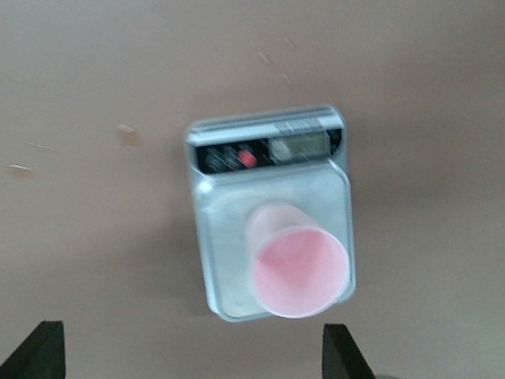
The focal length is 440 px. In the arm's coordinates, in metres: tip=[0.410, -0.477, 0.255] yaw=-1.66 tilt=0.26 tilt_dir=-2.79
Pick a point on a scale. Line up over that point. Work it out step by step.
Scale: at (254, 162)
Going straight down, the gripper lands at: (180, 146)
Gap right in the image: about 0.066 m
Gap up in the image: about -0.013 m
Image right, in the arm's axes = (cos(yaw), sin(yaw)) = (cos(-1.66), sin(-1.66)) = (-0.089, -0.996)
Image up, in the arm's axes = (-sin(yaw), cos(yaw)) = (0.996, -0.089)
Move = gap right * image right + gap up * image up = 0.066 * (-0.089, -0.996) + (-0.013) * (0.996, -0.089) = (-0.019, -0.065) m
Goal = tip + move = (0.410, -0.477) + (-0.019, -0.065) = (0.391, -0.542) m
Distance to move = sqrt((-0.019)^2 + (-0.065)^2) = 0.068 m
Lined up before the move (within 0.02 m)? 0.068 >= 0.02, so no
